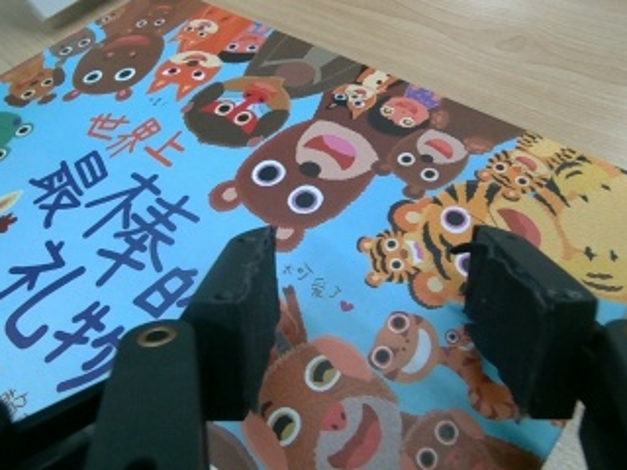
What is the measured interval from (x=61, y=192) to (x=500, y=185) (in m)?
0.151

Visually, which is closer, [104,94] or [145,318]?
[145,318]

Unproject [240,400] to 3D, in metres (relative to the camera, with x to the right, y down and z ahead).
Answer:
(-0.012, 0.027, 0.071)

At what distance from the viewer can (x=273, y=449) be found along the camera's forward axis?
97 millimetres

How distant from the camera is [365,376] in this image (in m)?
0.102

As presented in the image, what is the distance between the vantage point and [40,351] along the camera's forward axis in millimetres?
122

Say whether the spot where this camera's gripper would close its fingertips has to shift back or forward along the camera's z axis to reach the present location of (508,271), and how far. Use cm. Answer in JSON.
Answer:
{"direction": "back", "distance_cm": 3.9}

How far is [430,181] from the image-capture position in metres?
0.132

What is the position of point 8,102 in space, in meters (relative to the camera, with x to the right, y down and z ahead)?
(-0.136, -0.059, 0.198)

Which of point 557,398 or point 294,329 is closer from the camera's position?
point 557,398

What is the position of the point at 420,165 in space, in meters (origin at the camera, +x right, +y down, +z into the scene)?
(0.035, -0.023, 0.136)

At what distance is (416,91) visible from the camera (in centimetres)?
15.6

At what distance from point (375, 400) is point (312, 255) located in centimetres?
4.4

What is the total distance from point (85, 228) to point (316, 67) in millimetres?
106

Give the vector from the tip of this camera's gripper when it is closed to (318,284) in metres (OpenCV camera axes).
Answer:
(-0.014, 0.007, 0.007)

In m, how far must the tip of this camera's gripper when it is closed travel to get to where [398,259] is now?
0.011

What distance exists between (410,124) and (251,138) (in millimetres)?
57

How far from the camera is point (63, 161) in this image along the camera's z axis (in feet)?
0.550

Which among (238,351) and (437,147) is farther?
(437,147)

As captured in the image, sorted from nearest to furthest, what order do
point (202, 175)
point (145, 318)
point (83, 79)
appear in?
1. point (145, 318)
2. point (202, 175)
3. point (83, 79)

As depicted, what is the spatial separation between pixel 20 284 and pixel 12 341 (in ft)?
0.063

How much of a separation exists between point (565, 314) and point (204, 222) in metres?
0.106

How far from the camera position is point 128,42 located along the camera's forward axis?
0.694 ft

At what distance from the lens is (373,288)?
115mm

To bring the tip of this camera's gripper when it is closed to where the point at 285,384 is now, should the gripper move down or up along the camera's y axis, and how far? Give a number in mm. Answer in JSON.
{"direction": "down", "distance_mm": 30}

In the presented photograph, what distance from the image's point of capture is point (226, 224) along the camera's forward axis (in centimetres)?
13.6

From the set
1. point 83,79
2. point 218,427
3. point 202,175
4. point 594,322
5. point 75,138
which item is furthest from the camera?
point 83,79
